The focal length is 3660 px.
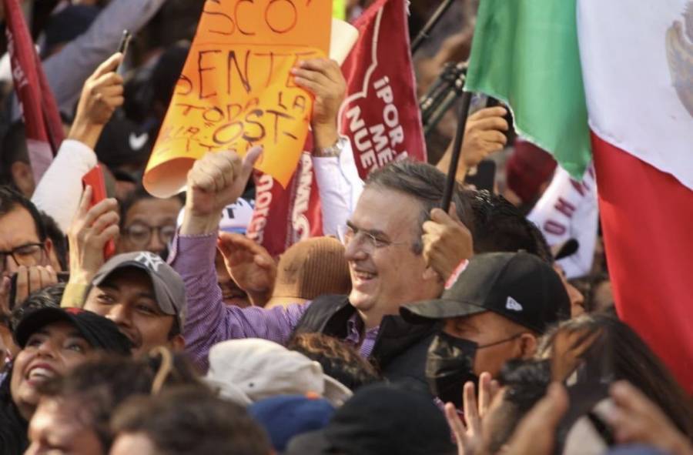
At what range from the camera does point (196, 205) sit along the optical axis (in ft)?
38.0

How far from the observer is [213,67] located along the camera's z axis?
1305 cm

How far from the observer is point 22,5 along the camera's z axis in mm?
21391

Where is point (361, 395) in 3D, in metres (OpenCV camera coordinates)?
(0.03, 0.38, 8.22)

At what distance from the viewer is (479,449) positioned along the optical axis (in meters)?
8.43

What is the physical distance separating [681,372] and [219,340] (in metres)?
1.50

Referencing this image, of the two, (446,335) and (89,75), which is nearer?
(446,335)

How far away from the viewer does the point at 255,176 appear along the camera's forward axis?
566 inches

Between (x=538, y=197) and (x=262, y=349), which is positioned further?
(x=538, y=197)

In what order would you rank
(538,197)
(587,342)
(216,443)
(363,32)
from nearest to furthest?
(216,443) < (587,342) < (363,32) < (538,197)

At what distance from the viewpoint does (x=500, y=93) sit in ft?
40.5

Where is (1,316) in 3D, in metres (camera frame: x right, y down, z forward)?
(-1.20, 0.31, 12.72)

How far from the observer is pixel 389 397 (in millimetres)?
8203

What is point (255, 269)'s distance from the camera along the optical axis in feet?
43.6

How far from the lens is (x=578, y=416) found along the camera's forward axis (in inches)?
323

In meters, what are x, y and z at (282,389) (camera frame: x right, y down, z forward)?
(-0.16, 0.42, 9.40)

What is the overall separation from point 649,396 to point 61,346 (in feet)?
6.92

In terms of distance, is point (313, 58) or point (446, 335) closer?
point (446, 335)

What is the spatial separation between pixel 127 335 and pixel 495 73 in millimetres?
1816

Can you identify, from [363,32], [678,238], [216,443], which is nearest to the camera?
[216,443]

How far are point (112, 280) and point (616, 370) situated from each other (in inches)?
97.5

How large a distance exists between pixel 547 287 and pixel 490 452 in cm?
191

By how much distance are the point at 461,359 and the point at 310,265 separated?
7.99 ft
